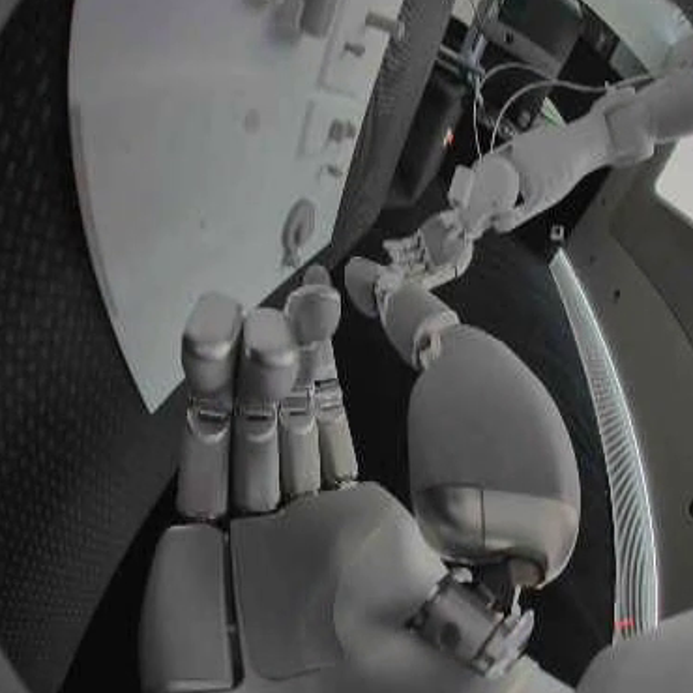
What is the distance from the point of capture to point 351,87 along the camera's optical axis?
254 mm

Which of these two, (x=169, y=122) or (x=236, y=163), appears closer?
(x=169, y=122)

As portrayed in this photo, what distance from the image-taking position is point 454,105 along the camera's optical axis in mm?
1061

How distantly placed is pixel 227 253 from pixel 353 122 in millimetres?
245

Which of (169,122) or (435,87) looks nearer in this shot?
(169,122)

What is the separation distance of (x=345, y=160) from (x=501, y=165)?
241mm

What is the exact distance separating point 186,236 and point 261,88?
108mm

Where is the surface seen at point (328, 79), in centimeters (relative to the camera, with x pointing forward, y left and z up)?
(20.9, 2.2, 22.7)

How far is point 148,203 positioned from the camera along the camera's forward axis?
114 millimetres

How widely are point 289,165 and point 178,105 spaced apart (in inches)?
5.89

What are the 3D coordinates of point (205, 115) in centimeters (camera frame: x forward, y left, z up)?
(12.0, 9.2, 11.8)

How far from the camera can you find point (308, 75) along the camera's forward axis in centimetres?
18.3

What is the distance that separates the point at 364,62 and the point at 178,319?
12.82 inches

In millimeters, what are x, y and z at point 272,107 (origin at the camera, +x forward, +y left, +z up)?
(172, 65, 162)

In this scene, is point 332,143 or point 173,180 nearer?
point 173,180

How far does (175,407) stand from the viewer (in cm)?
25.2

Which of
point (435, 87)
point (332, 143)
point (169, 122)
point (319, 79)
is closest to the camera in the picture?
point (169, 122)

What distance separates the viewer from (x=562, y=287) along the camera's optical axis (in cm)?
235.3

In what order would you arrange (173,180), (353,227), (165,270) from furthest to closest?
1. (353,227)
2. (165,270)
3. (173,180)

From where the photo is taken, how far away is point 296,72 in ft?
0.555

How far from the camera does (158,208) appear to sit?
4.80 inches

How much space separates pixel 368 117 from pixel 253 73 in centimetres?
27.7

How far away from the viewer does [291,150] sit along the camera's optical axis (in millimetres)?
228
